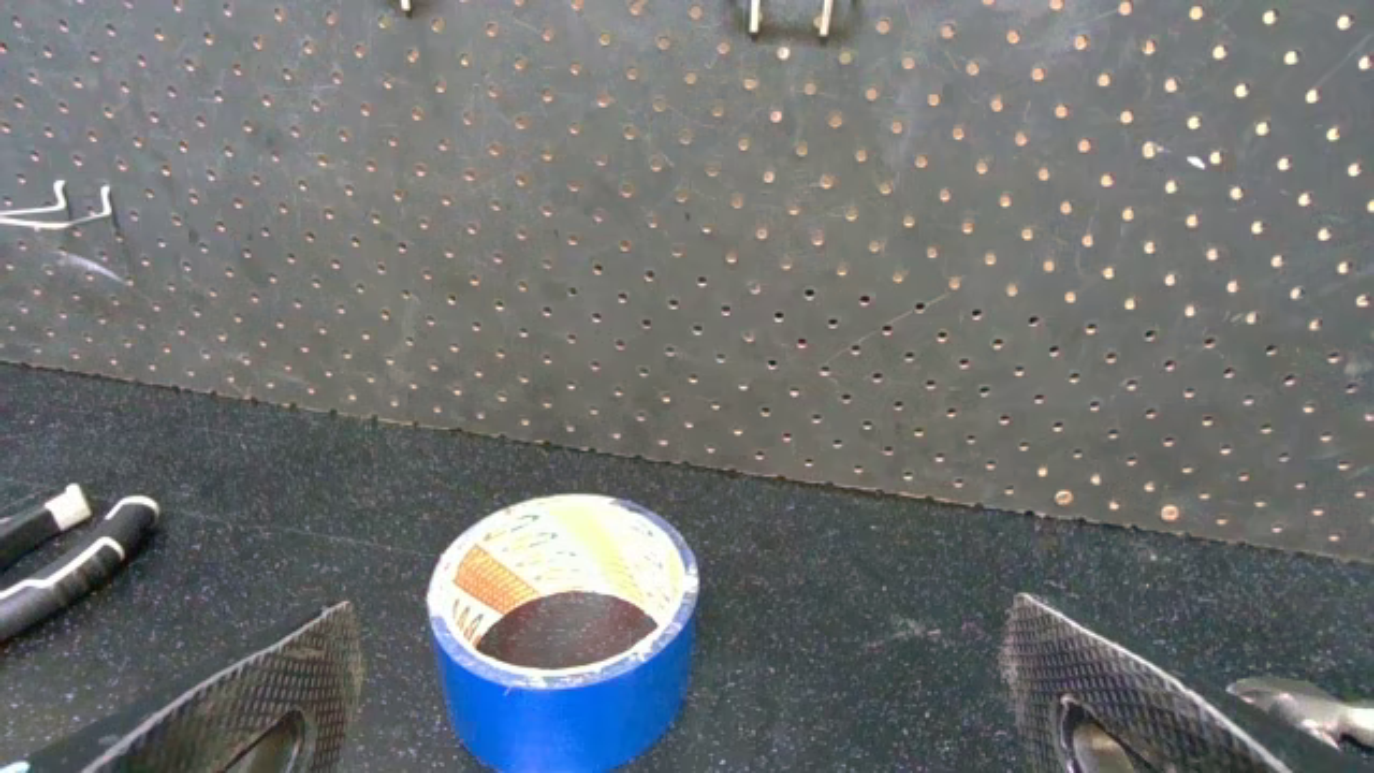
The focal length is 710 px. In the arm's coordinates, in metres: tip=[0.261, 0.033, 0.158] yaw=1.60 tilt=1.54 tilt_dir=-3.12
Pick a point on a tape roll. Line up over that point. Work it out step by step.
Tape roll: pixel (574, 718)
Where the gripper would land: below the image
Offset right in the image: about -0.026 m
Offset up in the image: about 0.062 m
Image right, in the arm's axes = (cos(yaw), sin(yaw)) = (cos(1.60), sin(1.60)) = (-0.029, 1.000)
Image up, in the arm's axes = (-sin(yaw), cos(yaw)) = (-1.000, -0.029)
Move = offset right * image right + offset up * image up = -0.026 * (-0.029, 1.000) + 0.062 * (-1.000, -0.029) = (-0.061, -0.028) m
New position = tip + move = (0.261, 0.033) + (-0.061, -0.028) = (0.200, 0.005) m
Distance to move = sqrt((-0.061)^2 + (-0.028)^2) = 0.067 m
Lined up before moving (within 0.02 m)? 0.067 >= 0.02, so no
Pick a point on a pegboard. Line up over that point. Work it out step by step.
Pegboard: pixel (937, 254)
Where the gripper would land: below the image
Offset right in the image: about 0.108 m
Offset up in the image: about 0.226 m
Image right, in the arm's axes = (cos(yaw), sin(yaw)) = (cos(1.60), sin(1.60)) = (-0.029, 1.000)
Image up, in the arm's axes = (-sin(yaw), cos(yaw)) = (-1.000, -0.029)
Move = offset right * image right + offset up * image up = 0.108 * (-0.029, 1.000) + 0.226 * (-1.000, -0.029) = (-0.229, 0.101) m
New position = tip + move = (0.261, 0.033) + (-0.229, 0.101) = (0.032, 0.134) m
Distance to move = sqrt((-0.229)^2 + 0.101^2) = 0.250 m
Lined up before moving (within 0.02 m)? 0.250 >= 0.02, so no
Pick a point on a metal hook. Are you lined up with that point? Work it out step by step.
Metal hook: pixel (108, 207)
Where the gripper would land: below the image
Offset right in the image: about -0.318 m
Offset up in the image: about 0.306 m
Image right, in the arm's axes = (cos(yaw), sin(yaw)) = (cos(1.60), sin(1.60)) = (-0.029, 1.000)
Image up, in the arm's axes = (-sin(yaw), cos(yaw)) = (-1.000, -0.029)
Move = offset right * image right + offset up * image up = -0.318 * (-0.029, 1.000) + 0.306 * (-1.000, -0.029) = (-0.297, -0.327) m
New position = tip + move = (0.261, 0.033) + (-0.297, -0.327) = (-0.036, -0.294) m
Distance to move = sqrt((-0.297)^2 + (-0.327)^2) = 0.442 m
Lined up (within 0.02 m)? 0.442 >= 0.02, so no
